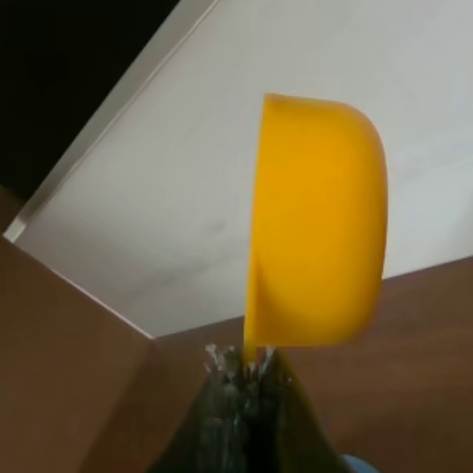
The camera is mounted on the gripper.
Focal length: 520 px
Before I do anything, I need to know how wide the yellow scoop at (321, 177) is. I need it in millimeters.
about 27 mm
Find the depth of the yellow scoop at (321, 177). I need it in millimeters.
about 99 mm
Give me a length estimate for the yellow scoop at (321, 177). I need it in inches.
about 2.0 in
